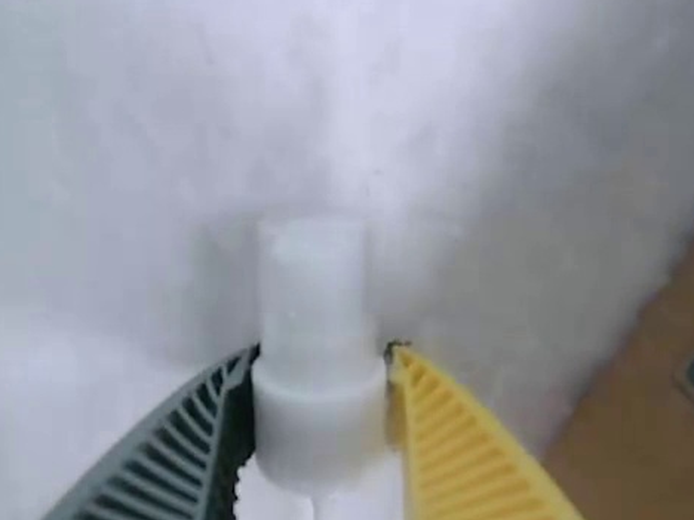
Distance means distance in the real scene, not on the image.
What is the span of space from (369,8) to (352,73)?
12 millimetres

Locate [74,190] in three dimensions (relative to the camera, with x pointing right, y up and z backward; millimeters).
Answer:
(-53, 14, -130)

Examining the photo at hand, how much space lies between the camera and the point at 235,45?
12.1 centimetres

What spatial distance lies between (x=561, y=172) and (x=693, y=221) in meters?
0.029

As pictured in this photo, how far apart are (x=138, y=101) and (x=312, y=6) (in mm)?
36

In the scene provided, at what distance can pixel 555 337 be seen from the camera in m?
0.149

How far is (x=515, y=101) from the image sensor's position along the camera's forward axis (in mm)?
128

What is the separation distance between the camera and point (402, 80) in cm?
12.5

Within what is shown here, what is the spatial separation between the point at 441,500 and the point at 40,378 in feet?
0.314

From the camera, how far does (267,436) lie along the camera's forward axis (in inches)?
4.64

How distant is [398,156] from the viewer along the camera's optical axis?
13.1 centimetres

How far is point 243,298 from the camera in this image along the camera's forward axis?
142 mm

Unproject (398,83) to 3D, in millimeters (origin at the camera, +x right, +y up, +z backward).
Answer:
(9, 33, -125)

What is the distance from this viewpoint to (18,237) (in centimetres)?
13.3

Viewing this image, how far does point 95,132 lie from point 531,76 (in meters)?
0.082

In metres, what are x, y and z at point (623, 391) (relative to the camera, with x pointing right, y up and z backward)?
(0.057, -0.027, -0.141)

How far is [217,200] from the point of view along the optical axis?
5.22 inches

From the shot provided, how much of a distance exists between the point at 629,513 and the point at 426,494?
0.167ft
